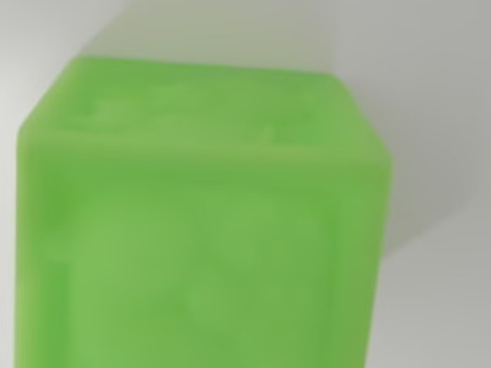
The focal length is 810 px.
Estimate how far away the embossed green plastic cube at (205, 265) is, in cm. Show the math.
Actual size ≈ 5.2 cm
Edge pixels: (18, 255), (375, 275)
Apparent size = √((375 - 18)² + (275 - 255)²) = 358 px
Depth = focal length · actual size / apparent size = 810 · 5.2 / 358 = 11.8 cm
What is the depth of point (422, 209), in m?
0.172
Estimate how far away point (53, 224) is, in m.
0.118
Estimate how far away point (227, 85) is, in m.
0.151
